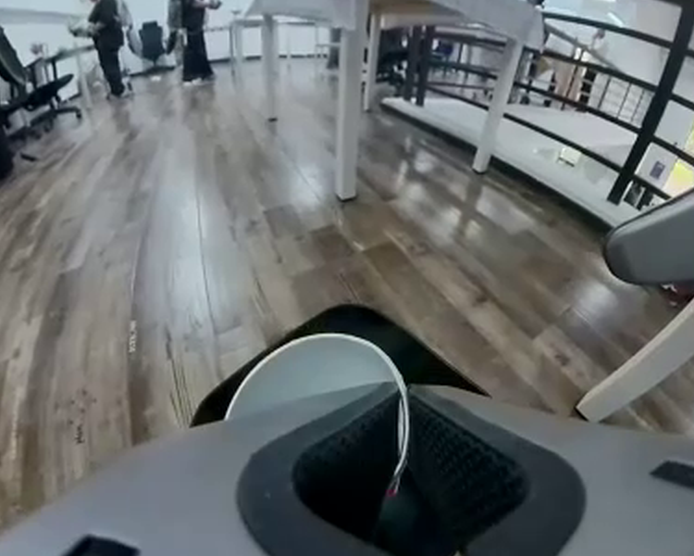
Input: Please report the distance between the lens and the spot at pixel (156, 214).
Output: Approx. 89.0 cm
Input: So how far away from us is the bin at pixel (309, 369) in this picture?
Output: Approx. 13.0 cm
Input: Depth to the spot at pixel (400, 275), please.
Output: Approx. 69.1 cm
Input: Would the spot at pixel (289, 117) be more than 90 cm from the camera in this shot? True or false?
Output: True
